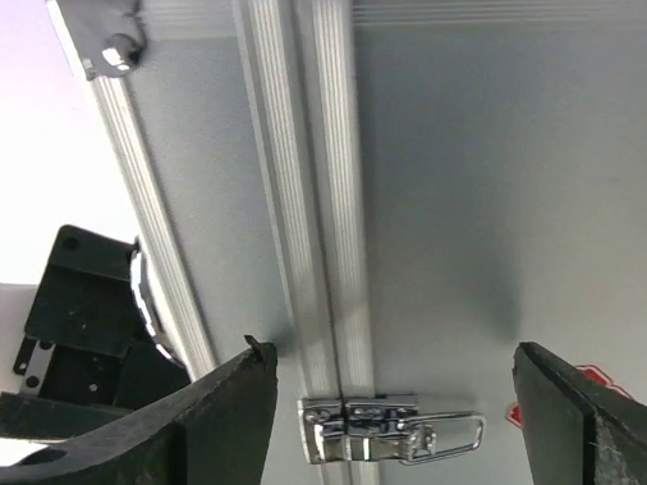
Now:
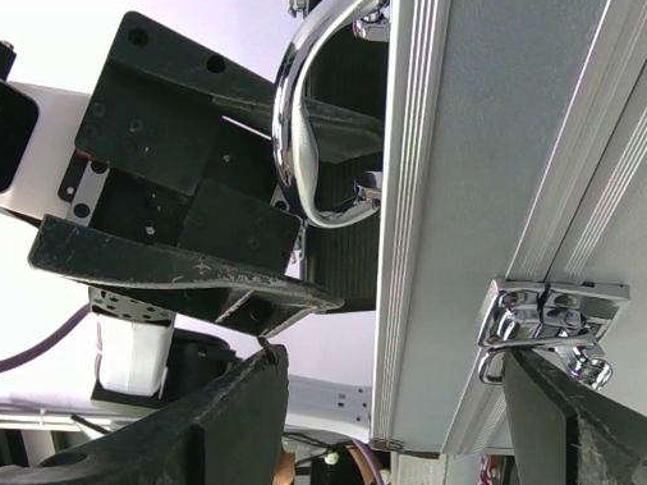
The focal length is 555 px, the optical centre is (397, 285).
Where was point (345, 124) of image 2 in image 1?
moved
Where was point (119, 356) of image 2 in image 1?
hidden
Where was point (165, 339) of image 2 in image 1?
hidden
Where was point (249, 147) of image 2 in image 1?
hidden
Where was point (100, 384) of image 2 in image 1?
out of view
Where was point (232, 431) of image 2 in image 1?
on the gripper
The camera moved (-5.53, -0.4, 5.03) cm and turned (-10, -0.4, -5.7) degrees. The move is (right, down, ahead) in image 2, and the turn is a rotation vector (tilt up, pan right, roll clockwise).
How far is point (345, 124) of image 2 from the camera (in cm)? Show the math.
In image 1: it moved, so can't triangulate
Depth ≈ 20.3 cm
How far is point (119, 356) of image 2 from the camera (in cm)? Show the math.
In image 1: hidden, so can't triangulate
Depth ≈ 48.0 cm
